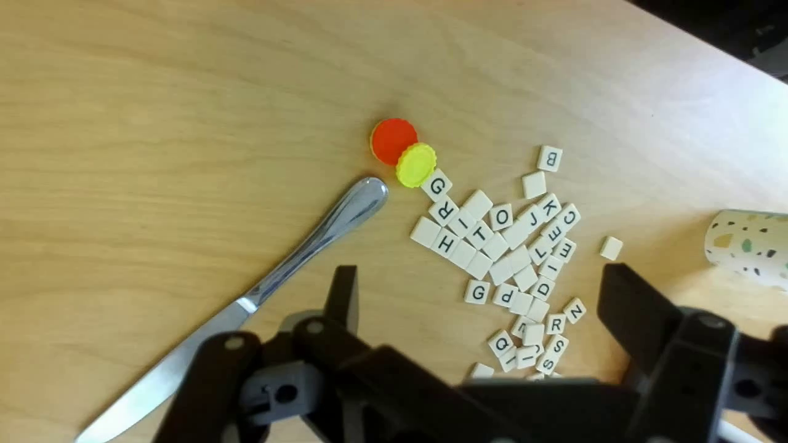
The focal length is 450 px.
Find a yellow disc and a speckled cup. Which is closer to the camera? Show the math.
Yellow disc: pixel (417, 164), depth ~ 31.2 cm
Speckled cup: pixel (745, 246), depth ~ 41.1 cm
Compare the depths: 31.2 < 41.1
Closer: yellow disc
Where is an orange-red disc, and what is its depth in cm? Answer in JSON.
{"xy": [392, 140], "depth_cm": 30.1}
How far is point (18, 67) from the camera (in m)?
0.237
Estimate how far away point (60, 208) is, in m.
0.256
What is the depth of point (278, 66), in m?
0.277
